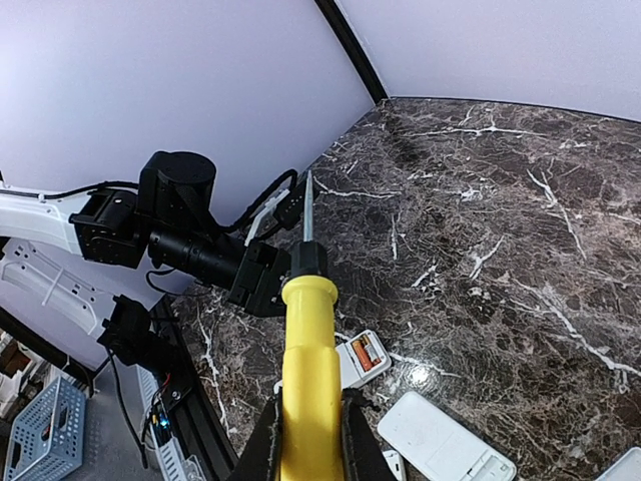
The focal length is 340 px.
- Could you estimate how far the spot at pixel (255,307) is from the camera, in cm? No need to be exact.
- 30 centimeters
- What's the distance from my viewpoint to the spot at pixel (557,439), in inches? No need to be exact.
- 8 inches
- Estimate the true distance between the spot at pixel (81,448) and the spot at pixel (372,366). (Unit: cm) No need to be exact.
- 62 centimeters
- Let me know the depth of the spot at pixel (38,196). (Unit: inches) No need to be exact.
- 12 inches
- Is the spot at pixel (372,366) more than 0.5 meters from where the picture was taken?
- no
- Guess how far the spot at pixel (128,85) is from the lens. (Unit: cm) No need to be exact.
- 55 centimeters
